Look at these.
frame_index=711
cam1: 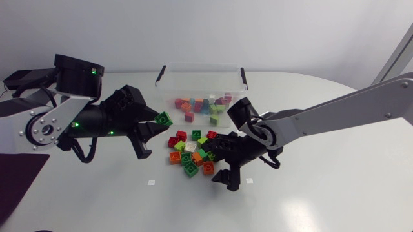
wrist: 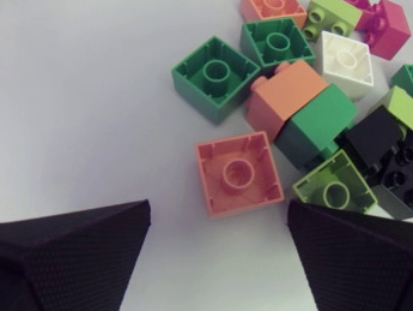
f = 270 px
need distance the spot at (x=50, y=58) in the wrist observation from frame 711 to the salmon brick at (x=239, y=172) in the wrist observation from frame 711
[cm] 15.0 centimeters
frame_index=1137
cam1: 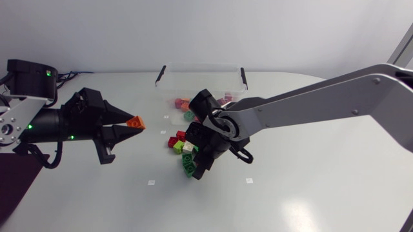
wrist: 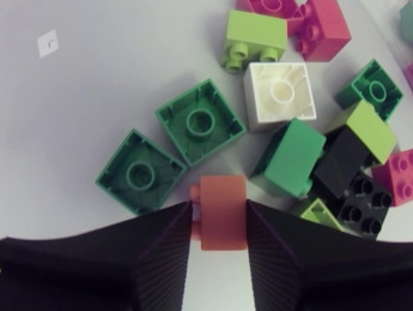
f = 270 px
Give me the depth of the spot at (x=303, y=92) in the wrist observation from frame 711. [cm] 11.4 centimeters
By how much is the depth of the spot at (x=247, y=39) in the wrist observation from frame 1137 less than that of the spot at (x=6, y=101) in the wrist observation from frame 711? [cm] 2.5 centimeters
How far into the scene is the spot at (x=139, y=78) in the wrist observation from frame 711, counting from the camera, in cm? 15.3 centimeters
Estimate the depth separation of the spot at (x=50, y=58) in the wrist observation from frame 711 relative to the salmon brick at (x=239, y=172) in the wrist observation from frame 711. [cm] 4.0 centimeters
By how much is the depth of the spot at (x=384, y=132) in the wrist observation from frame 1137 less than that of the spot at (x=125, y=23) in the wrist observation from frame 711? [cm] 4.5 centimeters
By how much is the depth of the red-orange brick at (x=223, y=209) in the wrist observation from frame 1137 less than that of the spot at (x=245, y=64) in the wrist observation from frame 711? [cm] 2.2 centimeters
